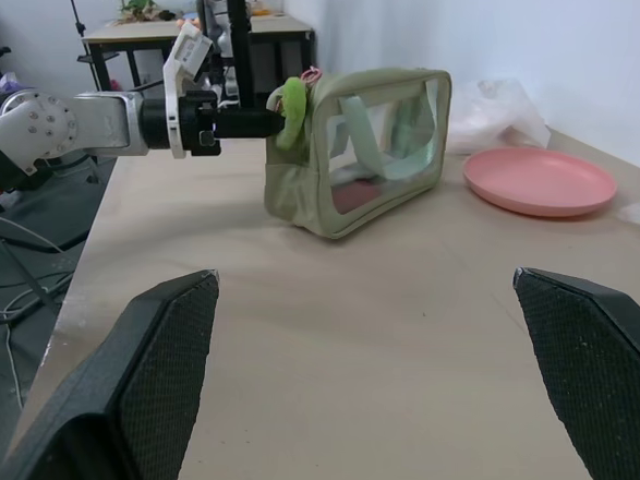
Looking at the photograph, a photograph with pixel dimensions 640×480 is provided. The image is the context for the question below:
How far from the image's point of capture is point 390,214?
0.52m

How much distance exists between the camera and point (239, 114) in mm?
418

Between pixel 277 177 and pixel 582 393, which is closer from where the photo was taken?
pixel 582 393

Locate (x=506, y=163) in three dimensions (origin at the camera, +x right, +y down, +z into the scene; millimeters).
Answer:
(279, -115, 637)

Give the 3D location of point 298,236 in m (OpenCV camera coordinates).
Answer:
(-0.024, -0.004, 0.483)

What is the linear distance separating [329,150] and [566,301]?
0.37m

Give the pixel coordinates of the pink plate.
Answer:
[540, 180]

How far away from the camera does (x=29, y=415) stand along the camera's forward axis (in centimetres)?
29.5

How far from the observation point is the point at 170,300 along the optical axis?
7.6cm

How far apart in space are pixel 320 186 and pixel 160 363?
371 mm

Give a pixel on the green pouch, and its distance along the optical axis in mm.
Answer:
(359,151), 471 mm

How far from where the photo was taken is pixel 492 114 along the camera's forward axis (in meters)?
0.70

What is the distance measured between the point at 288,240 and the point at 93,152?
0.21m

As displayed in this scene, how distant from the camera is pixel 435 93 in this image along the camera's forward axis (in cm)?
52.4

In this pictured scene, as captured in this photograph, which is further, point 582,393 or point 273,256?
point 273,256

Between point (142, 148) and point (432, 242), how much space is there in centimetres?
31.7

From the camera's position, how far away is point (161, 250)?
46.6cm

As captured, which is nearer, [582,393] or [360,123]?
[582,393]

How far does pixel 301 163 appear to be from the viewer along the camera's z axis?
437 mm
